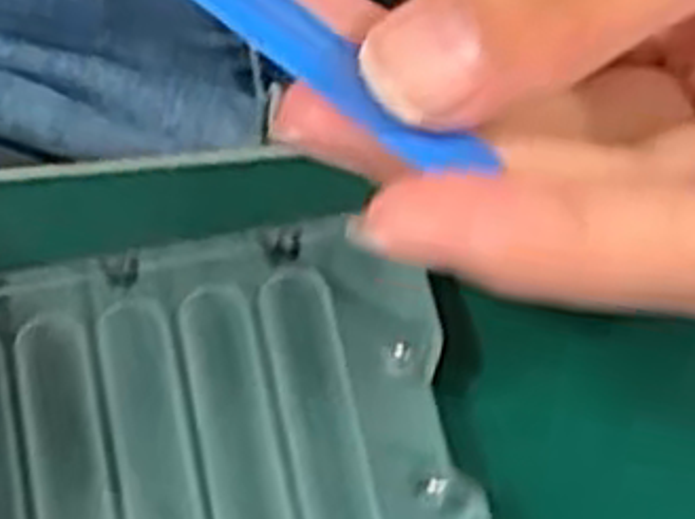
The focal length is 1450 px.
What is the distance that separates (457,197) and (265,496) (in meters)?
0.06

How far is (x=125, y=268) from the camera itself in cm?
21.2

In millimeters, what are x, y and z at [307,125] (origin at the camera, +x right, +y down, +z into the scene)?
(-5, -15, 165)

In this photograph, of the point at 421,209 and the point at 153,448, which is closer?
the point at 421,209

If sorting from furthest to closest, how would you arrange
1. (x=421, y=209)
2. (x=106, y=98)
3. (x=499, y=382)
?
(x=106, y=98), (x=499, y=382), (x=421, y=209)

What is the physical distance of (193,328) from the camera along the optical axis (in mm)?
208

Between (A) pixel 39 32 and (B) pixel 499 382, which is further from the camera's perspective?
(A) pixel 39 32

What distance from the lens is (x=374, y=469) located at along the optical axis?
0.20m

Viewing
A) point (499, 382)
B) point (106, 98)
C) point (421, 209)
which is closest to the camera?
point (421, 209)

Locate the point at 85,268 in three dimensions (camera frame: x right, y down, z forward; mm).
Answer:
(-38, 1, 211)

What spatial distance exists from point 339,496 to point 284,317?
0.03 m

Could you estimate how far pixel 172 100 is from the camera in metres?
0.37

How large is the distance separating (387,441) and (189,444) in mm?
28

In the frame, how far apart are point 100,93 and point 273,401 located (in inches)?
7.14

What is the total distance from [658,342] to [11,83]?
0.20 meters

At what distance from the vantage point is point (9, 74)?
1.216ft

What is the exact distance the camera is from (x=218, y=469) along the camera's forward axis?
200 mm

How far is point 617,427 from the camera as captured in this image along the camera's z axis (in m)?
0.22

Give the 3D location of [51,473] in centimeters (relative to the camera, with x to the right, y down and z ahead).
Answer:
(-4.1, 3.0, 19.9)

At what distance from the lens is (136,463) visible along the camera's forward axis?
0.20 meters

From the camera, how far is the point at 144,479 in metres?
0.20

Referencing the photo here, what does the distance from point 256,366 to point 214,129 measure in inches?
6.57

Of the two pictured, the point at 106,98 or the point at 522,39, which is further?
the point at 106,98
